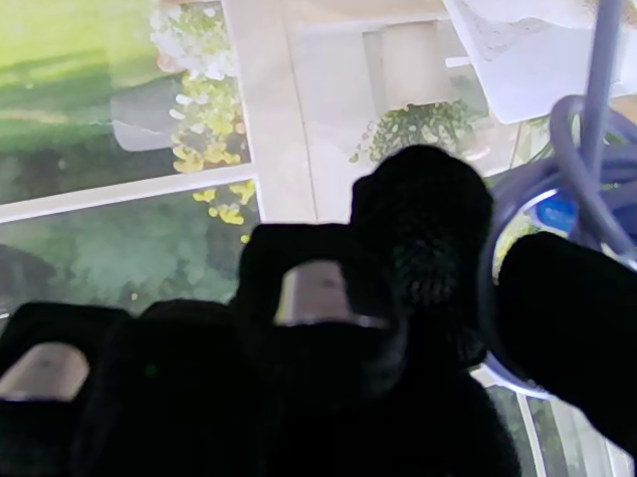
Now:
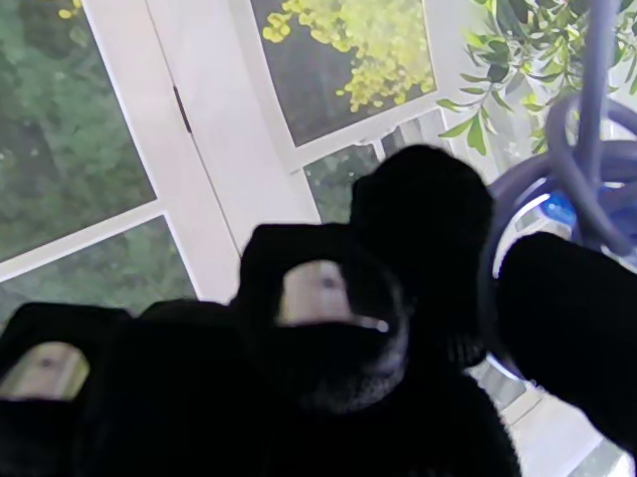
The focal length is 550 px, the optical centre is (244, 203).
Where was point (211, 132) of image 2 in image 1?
hidden
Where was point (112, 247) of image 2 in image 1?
hidden
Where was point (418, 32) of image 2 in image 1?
hidden
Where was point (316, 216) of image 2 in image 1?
hidden
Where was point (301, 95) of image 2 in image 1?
hidden
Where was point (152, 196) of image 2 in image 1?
hidden
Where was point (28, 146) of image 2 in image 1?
hidden
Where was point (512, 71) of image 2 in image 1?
out of view
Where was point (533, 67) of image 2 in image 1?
out of view
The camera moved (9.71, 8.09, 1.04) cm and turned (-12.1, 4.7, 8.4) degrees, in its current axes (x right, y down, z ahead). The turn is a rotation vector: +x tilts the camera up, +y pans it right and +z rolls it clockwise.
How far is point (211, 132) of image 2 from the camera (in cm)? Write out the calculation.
In image 1: hidden, so can't triangulate
Estimated depth ≈ 46.2 cm
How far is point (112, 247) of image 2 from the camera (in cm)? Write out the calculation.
In image 1: hidden, so can't triangulate
Estimated depth ≈ 44.3 cm
